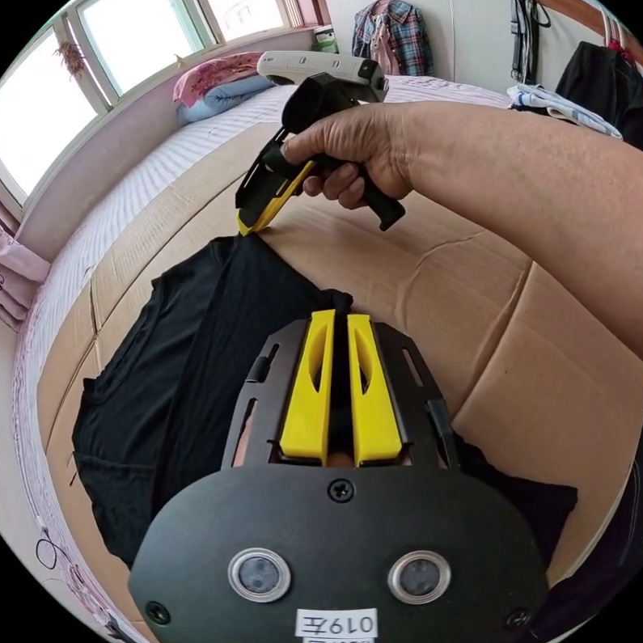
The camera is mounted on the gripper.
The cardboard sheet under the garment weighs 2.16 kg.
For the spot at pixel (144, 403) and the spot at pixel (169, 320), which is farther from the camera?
spot at pixel (169, 320)
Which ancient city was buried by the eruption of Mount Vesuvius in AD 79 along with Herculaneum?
Pompeii was buried by that eruption.
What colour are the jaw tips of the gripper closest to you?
Bright yellow
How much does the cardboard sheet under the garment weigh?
The cardboard sheet weighs 2.16 kg.
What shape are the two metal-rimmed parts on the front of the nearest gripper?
They are round.
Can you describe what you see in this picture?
Two grippers, one of them held by a person's hand, are working on a black garment spread over cardboard on a bed near some windows.
